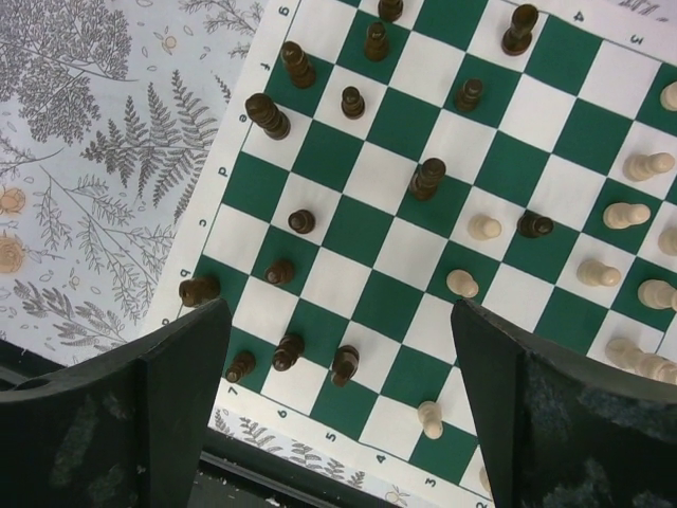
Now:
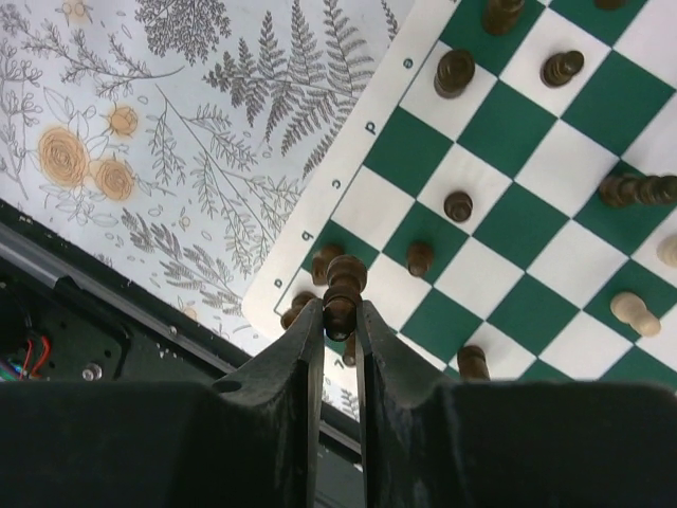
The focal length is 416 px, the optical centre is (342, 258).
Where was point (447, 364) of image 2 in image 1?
[328, 369]
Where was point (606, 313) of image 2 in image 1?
[446, 291]
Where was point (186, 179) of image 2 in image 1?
[73, 242]
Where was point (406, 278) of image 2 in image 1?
[276, 295]
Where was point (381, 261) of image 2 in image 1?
[251, 284]
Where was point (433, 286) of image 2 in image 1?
[299, 297]
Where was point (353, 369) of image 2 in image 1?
[245, 392]
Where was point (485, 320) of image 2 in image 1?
[350, 319]
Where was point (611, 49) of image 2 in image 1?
[388, 86]
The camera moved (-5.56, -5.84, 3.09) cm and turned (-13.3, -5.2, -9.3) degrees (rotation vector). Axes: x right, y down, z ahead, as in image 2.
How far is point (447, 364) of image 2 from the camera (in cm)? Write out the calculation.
Same point in image 1: (328, 369)
Lens distortion: small
With the camera's turn undone = (328, 369) rotated by (13.3, 5.2, 9.3) degrees = (356, 270)
Disparity in y = 270 − 364 = -94 px
Pixels from centre = 270 − 258 = 12 px
Depth = (focal length × move down − pixels from centre × move ahead) ÷ disparity = (416 × (-5.84) − 12 × 3.09) ÷ (-94) = (-2429.44 − 37.08) ÷ (-94) = -2466.52 ÷ (-94) = 26.2 cm
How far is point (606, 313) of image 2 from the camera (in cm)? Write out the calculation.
Same point in image 1: (446, 291)
Lens distortion: small
With the camera's turn undone = (446, 291) rotated by (13.3, 5.2, 9.3) degrees = (489, 214)
Disparity in x = 489 − 606 = -117 px
Pixels from centre = 489 − 342 = 147 px
Depth = (focal length × move right − pixels from centre × move ahead) ÷ disparity = (416 × (-5.56) − 147 × 3.09) ÷ (-117) = (-2312.96 − 454.23) ÷ (-117) = -2767.19 ÷ (-117) = 23.7 cm
